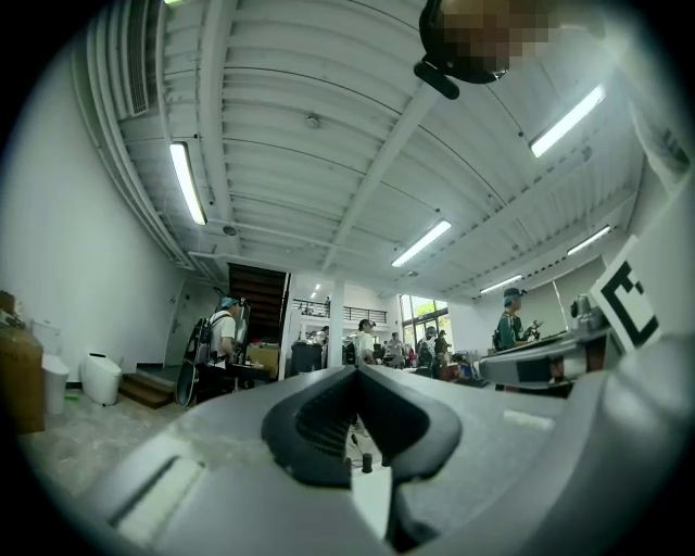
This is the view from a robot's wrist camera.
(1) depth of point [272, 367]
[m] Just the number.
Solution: 2.223
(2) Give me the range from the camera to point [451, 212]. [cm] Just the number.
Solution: 195.6
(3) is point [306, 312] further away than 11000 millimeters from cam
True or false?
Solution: False.
